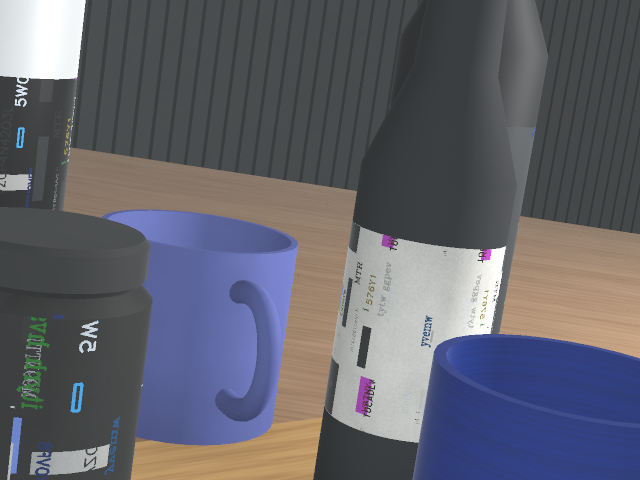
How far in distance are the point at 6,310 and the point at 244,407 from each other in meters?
0.170

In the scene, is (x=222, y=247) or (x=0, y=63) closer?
(x=0, y=63)

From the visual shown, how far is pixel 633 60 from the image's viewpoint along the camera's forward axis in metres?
3.975

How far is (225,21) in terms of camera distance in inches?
125.15

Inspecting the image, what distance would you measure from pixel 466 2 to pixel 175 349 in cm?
19.3

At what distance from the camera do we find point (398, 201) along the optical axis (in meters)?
0.443

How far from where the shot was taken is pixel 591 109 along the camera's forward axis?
392.8 cm

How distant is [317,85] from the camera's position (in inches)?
132.67

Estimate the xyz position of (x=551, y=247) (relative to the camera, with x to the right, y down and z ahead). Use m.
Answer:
(0.227, 0.007, 1.195)

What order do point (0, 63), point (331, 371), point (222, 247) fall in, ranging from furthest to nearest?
point (222, 247) > point (331, 371) > point (0, 63)

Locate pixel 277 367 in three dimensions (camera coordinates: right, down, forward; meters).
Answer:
(-0.017, 0.052, 0.498)

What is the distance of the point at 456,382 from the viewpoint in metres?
0.278

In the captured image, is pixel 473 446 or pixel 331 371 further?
pixel 331 371

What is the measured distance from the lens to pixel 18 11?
407 mm

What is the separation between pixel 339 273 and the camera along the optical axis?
931 millimetres

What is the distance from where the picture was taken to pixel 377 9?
134.43 inches

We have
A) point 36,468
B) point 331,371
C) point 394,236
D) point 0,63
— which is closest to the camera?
point 36,468

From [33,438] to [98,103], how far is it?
2756mm

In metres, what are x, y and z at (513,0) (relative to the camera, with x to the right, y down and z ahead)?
(0.094, -0.117, 0.595)

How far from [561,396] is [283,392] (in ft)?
1.017

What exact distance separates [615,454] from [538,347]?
0.220ft

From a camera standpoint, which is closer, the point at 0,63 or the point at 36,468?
the point at 36,468

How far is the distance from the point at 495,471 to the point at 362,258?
193 mm
